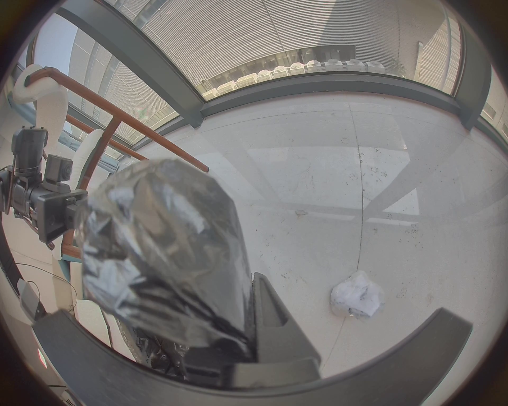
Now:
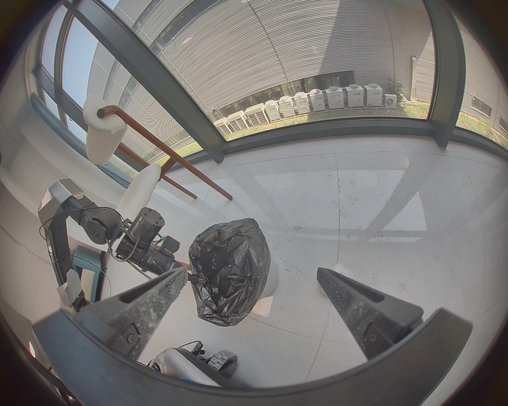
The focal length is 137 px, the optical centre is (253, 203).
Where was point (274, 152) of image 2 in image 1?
[266, 109]
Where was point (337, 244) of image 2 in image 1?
[358, 241]
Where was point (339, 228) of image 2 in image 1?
[362, 215]
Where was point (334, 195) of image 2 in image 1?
[354, 167]
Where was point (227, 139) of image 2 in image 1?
[207, 98]
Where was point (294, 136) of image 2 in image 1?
[294, 89]
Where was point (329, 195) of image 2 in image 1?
[346, 165]
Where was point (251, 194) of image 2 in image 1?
[233, 164]
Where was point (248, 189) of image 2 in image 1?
[229, 156]
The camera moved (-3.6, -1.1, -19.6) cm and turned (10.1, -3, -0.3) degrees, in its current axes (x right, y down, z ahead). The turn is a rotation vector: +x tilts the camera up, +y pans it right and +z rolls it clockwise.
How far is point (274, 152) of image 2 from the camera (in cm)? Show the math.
In image 1: (266, 109)
Lens distortion: too large to triangulate
Estimated depth: about 79.1 cm
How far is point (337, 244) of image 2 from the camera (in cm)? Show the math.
In image 1: (358, 241)
Lens distortion: too large to triangulate
Estimated depth: about 43.2 cm
